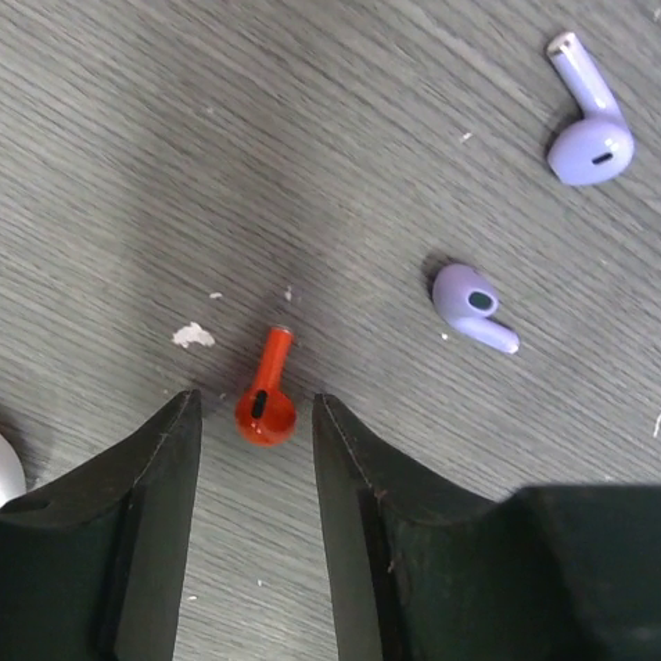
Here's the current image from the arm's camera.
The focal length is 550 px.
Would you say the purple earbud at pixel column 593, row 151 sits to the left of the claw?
nope
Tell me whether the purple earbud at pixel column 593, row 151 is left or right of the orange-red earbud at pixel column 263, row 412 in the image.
right
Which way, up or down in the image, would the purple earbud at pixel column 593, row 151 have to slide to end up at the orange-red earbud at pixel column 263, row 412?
down
